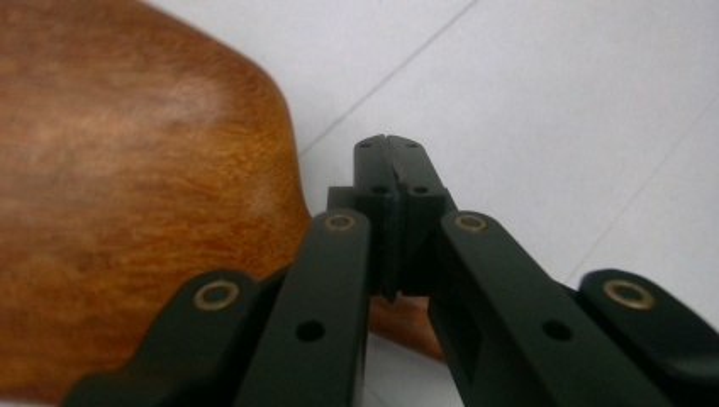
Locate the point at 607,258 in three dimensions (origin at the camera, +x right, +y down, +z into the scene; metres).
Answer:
(0.088, 0.019, 0.129)

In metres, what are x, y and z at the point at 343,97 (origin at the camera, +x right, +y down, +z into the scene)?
(-0.005, -0.035, 0.120)

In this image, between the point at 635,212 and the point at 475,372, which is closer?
the point at 475,372

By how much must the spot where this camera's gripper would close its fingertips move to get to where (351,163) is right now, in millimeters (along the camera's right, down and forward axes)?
(-7, -8, 10)

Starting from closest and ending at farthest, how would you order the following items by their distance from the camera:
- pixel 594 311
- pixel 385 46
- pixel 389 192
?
1. pixel 594 311
2. pixel 389 192
3. pixel 385 46

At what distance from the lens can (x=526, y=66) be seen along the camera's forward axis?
13.2cm

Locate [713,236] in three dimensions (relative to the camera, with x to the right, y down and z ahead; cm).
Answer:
(13.4, 1.2, 13.8)

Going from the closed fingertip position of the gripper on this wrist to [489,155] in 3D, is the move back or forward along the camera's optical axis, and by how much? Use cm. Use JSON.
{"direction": "forward", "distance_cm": 1.8}

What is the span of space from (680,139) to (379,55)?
12.1 cm

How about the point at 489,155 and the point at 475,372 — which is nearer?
the point at 475,372

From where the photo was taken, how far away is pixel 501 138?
127 mm

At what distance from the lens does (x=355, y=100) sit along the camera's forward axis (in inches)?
4.73

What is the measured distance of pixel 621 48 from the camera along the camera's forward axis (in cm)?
14.0

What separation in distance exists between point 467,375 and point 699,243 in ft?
0.42

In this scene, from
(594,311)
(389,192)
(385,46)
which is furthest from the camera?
(385,46)

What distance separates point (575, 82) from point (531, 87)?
0.02m

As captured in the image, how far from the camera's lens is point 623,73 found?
0.457ft

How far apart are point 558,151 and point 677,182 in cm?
5.1

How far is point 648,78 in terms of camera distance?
5.55 inches

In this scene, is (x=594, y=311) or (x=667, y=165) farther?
(x=667, y=165)

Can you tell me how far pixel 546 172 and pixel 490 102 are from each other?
0.103ft

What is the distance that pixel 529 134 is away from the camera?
129mm

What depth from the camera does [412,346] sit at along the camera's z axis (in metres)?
0.11

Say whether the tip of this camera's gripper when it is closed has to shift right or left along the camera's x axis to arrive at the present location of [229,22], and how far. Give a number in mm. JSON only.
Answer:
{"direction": "left", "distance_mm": 46}

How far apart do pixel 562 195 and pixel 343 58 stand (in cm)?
8.9

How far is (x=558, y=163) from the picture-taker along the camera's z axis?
0.13 m

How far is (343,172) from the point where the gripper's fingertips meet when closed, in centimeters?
1.4
